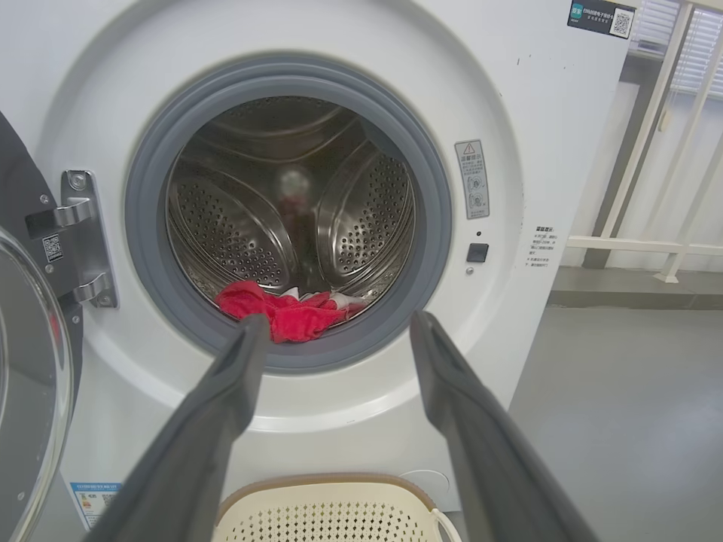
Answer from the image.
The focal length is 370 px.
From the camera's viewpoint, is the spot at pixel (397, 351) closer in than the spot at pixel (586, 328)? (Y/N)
Y
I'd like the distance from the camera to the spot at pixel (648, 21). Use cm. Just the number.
127.6
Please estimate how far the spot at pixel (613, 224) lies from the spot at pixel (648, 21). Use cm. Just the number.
72.1
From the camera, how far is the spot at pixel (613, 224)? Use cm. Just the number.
156.0
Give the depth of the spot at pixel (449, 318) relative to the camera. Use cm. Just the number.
45.0
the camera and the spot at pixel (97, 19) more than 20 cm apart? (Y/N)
Y
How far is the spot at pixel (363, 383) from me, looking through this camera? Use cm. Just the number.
46.7
